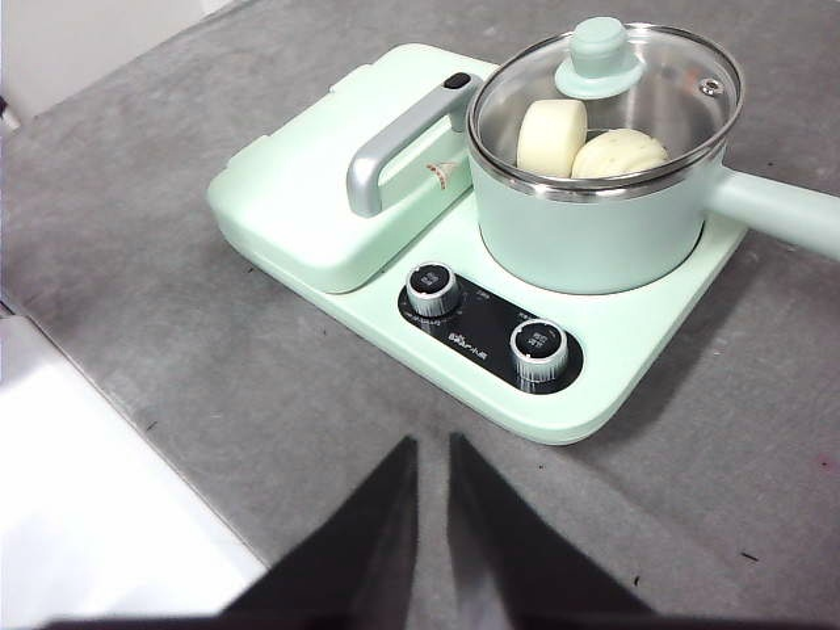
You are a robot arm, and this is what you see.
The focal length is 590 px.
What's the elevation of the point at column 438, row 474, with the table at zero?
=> 0.0 centimeters
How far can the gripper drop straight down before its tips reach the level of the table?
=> 24.5 centimeters
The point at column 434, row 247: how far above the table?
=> 5.5 centimeters
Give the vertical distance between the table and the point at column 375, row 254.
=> 7.3 centimeters
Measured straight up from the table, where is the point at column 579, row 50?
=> 18.4 centimeters
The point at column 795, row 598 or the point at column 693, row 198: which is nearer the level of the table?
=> The point at column 795, row 598
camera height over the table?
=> 35.9 centimeters
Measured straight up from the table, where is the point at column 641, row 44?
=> 16.1 centimeters
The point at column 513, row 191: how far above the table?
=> 13.0 centimeters
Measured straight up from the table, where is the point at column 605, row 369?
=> 5.5 centimeters
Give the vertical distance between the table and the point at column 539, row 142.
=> 12.1 centimeters
